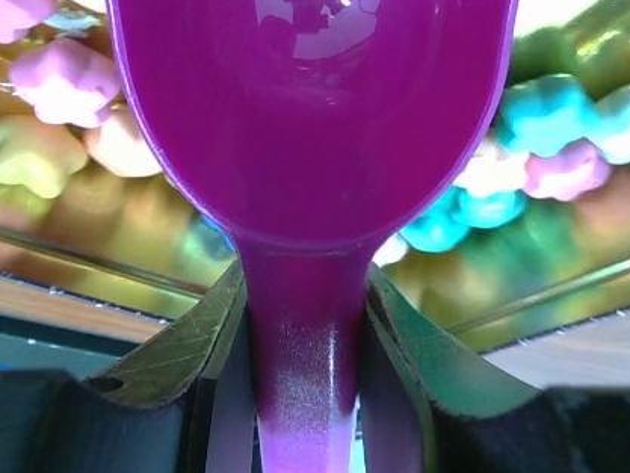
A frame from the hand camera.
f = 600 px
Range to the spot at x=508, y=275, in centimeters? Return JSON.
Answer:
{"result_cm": 18.5}
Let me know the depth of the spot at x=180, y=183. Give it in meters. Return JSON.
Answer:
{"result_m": 0.099}
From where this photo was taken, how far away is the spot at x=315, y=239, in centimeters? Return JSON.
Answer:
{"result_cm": 10.2}
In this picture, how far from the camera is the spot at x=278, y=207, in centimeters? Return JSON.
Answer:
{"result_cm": 10.2}
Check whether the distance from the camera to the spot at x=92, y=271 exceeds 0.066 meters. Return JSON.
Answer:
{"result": true}
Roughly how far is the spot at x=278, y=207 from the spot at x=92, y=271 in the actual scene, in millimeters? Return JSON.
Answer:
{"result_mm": 80}
